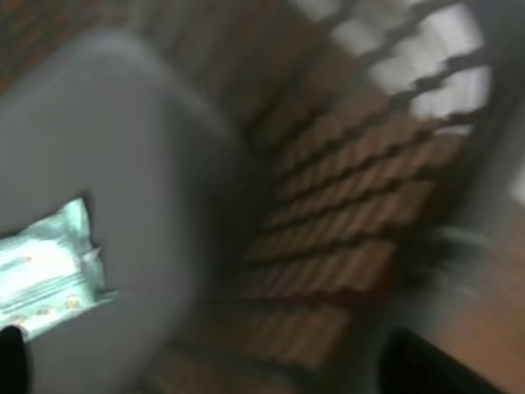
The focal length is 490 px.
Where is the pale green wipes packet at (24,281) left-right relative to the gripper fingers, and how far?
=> 13.2 cm left.
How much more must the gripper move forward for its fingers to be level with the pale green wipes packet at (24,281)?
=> 22.0 cm.
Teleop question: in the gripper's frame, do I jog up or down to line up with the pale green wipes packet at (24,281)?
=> Down.
